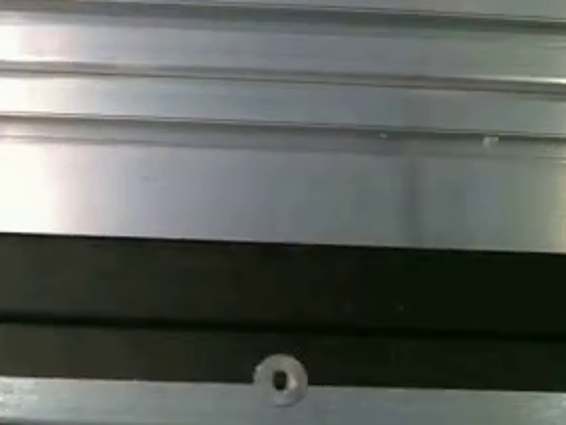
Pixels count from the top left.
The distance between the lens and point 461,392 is 7.6 cm.
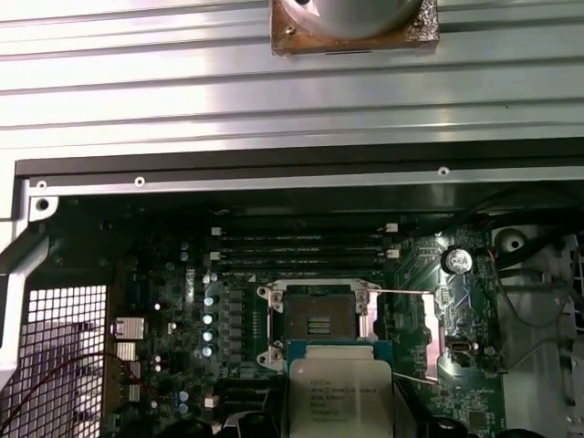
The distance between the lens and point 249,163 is 16.4 cm.
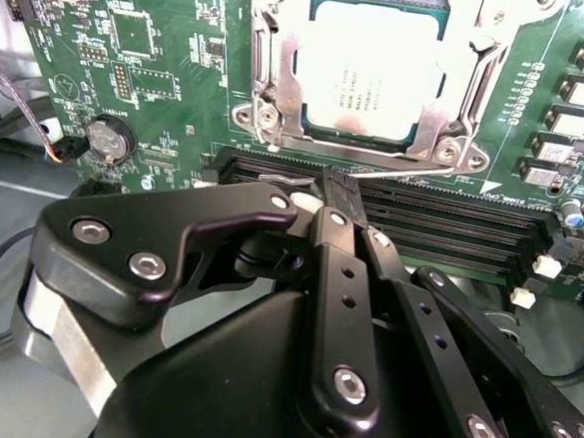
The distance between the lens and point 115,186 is 21.0 cm.
